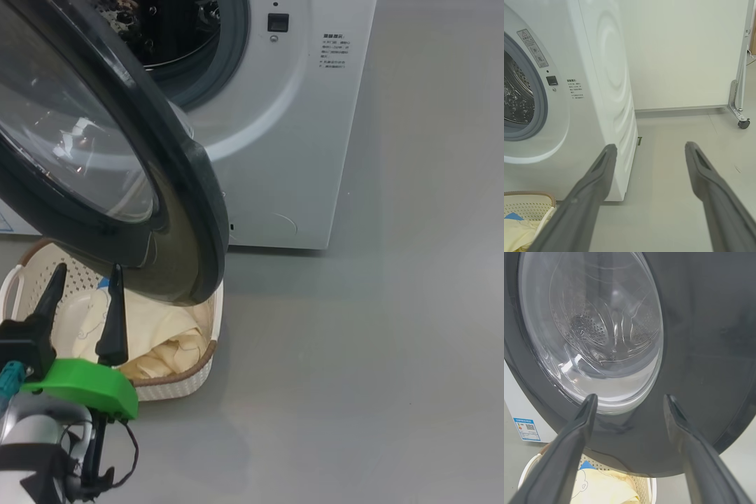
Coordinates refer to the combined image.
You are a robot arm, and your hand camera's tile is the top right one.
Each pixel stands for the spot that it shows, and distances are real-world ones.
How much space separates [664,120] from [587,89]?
2.531 ft

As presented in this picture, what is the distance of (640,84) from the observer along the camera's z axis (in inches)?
40.14

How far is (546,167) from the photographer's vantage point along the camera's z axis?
22.76 inches

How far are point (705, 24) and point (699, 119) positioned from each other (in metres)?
0.53

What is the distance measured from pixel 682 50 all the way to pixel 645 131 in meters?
0.50

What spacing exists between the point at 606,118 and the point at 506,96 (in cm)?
31.1

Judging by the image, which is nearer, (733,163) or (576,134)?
(576,134)

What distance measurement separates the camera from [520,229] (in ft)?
1.68

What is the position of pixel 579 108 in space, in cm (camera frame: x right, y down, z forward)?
(-12.2, -4.2, 43.9)

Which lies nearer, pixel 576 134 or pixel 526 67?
pixel 526 67

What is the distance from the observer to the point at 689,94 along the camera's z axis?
1.02 metres

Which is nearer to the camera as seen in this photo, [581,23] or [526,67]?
[581,23]

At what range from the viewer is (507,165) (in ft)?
1.98

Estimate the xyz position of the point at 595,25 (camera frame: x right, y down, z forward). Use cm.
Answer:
(-8.1, -24.2, 42.9)

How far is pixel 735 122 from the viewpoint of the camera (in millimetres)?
963

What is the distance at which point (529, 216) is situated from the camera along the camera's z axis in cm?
61.7

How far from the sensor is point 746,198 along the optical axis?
56.2 cm
